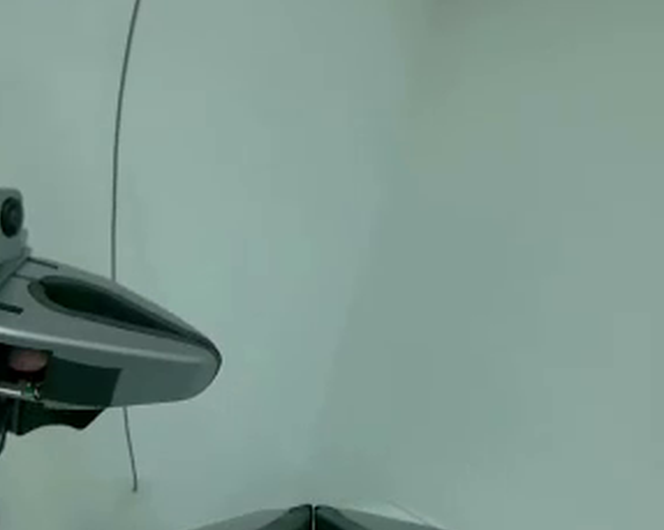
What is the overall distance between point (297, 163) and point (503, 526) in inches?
37.45

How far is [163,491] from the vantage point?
2.160ft

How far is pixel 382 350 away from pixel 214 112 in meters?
0.708

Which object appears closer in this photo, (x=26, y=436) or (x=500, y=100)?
(x=26, y=436)

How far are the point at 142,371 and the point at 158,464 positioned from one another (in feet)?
2.403

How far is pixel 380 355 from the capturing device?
0.945 m

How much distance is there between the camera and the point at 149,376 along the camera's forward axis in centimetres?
11.9

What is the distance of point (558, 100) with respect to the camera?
736mm

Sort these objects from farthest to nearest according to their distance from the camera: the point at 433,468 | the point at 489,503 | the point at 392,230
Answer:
the point at 392,230 → the point at 433,468 → the point at 489,503

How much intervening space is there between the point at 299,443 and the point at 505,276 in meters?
0.750

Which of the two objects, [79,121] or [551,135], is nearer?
[79,121]

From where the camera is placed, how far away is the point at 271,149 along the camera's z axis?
2.369 feet

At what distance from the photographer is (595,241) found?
25.31 inches

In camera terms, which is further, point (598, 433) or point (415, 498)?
point (415, 498)

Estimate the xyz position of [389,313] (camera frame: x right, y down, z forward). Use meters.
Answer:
(0.160, 0.131, 0.952)

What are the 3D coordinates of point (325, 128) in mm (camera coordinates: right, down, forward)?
(-15, -315, 807)

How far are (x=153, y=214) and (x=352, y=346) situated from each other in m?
0.664

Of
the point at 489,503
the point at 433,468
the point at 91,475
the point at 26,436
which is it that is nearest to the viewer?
the point at 26,436

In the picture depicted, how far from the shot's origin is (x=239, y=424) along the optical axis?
795 mm

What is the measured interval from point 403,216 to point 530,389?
1.817 feet

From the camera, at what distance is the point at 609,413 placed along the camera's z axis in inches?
21.68

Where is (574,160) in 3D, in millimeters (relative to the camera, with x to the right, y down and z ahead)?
(527, -248, 696)

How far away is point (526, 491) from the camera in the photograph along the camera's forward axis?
609 millimetres
